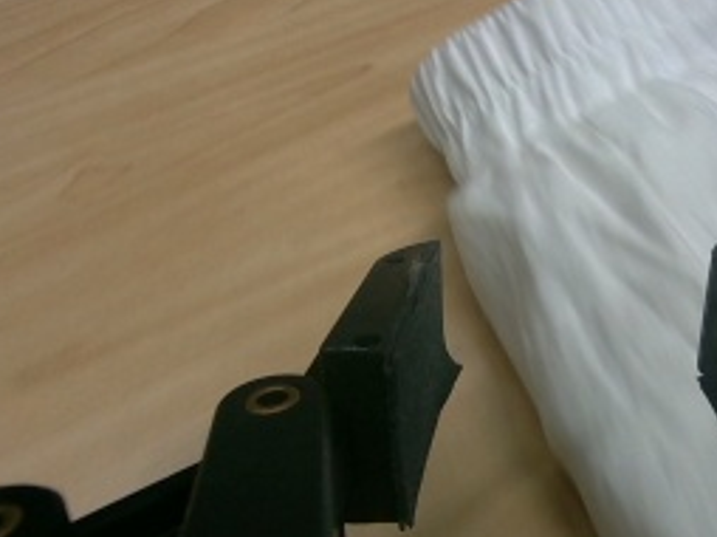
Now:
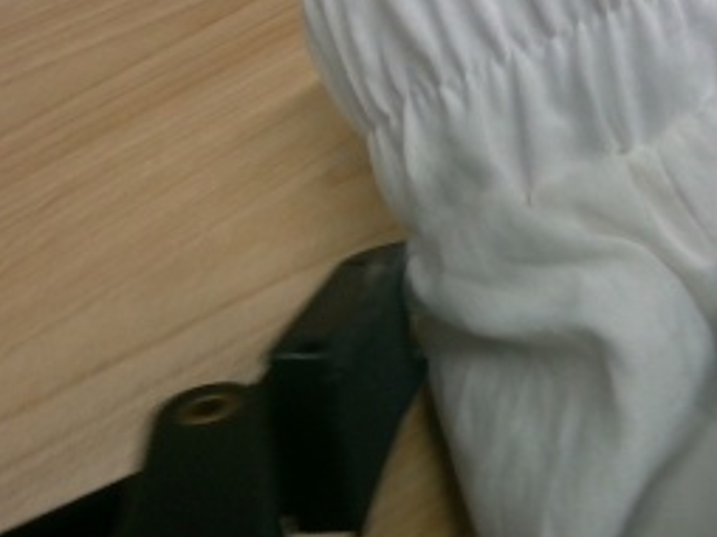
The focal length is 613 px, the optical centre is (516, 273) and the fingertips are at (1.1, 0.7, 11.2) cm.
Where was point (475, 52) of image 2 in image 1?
[494, 86]
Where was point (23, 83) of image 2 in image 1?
[209, 123]
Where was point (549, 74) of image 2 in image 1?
[529, 95]
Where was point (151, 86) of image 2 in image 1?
[288, 127]
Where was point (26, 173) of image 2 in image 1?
[217, 174]
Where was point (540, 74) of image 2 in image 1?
[525, 96]
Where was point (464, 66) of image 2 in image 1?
[489, 93]
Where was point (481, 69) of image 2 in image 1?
[497, 94]
